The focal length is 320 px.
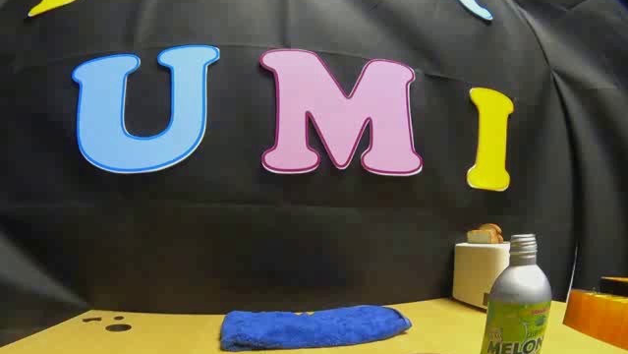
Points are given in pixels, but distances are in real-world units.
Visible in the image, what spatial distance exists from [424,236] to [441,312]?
21.0 cm

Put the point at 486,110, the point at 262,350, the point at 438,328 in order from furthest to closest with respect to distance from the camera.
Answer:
the point at 486,110 → the point at 438,328 → the point at 262,350

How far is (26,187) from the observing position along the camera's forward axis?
49.6 centimetres

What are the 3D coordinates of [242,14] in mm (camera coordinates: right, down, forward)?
(-148, -477, 690)

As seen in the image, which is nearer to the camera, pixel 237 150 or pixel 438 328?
pixel 438 328

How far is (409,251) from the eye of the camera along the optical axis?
28.41 inches

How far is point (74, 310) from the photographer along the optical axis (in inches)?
20.29

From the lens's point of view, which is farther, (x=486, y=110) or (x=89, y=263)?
(x=486, y=110)

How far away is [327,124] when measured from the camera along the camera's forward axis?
682mm

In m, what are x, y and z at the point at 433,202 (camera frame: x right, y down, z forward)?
(0.297, 0.057, 0.740)

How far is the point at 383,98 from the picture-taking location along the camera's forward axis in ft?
2.373

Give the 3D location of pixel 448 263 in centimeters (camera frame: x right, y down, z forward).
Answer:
(36.2, 23.1, 74.8)

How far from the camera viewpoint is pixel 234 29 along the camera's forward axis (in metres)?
0.676

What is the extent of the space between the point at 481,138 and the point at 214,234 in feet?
2.447

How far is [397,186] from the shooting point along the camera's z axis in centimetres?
72.1

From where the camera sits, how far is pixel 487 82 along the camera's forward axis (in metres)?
0.845

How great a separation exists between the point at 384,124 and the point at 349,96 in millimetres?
105

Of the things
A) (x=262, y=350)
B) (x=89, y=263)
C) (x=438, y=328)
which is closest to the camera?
(x=262, y=350)

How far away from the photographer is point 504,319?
204 mm

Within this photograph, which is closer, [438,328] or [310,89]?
[438,328]

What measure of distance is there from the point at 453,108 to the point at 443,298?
568mm

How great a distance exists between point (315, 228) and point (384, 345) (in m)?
0.322

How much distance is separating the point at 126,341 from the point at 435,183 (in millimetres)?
765
